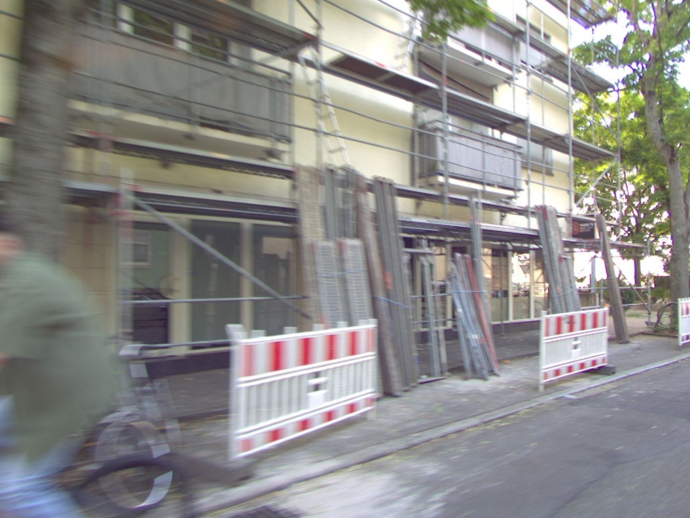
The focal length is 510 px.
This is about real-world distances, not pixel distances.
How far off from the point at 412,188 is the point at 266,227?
2.87 m

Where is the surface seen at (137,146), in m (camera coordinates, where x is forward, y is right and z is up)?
(6.44, -2.62, 1.36)

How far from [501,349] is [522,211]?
4.12m

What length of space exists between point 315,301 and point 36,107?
3530 mm

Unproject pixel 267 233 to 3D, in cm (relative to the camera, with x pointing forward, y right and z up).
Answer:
(869, -133, 41)

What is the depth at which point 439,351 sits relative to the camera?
32.0 feet

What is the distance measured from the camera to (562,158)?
15373mm

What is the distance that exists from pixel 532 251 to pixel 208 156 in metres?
10.2

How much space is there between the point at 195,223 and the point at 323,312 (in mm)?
2804

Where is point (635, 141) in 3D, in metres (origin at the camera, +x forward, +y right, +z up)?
(15.29, 8.59, 3.35)

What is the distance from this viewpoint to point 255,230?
854cm

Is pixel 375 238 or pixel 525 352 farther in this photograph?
pixel 525 352

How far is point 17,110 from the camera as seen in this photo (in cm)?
380

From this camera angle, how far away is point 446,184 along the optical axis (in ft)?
32.3

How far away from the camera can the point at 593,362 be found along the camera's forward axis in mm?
8085

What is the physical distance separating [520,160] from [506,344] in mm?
4393

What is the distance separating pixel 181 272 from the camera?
7679 millimetres

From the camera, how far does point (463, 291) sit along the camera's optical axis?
28.6 ft

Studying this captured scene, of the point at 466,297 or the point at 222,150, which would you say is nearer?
the point at 222,150

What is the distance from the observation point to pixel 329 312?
6312mm

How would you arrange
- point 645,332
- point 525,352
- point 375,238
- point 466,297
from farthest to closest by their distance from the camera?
point 645,332, point 525,352, point 466,297, point 375,238

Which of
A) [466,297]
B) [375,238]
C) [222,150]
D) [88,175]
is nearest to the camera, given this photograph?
[88,175]

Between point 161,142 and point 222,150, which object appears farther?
point 222,150
